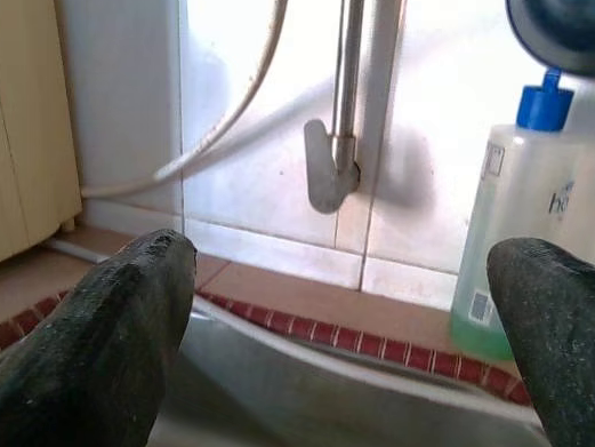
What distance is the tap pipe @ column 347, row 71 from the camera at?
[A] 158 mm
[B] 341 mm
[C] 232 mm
[B] 341 mm
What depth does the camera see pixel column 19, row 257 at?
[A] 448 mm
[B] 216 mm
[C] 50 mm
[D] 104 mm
[A] 448 mm
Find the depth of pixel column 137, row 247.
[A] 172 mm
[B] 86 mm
[B] 86 mm
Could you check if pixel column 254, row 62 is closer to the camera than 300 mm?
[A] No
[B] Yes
[A] No
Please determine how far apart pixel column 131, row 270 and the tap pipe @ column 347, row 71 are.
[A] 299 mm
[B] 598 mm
[A] 299 mm
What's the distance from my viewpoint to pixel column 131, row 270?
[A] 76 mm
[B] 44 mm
[A] 76 mm
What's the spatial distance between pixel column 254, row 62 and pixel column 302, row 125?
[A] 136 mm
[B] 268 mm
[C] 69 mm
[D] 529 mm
[C] 69 mm
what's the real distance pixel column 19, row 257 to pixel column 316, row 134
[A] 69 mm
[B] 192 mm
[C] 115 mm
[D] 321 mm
[D] 321 mm
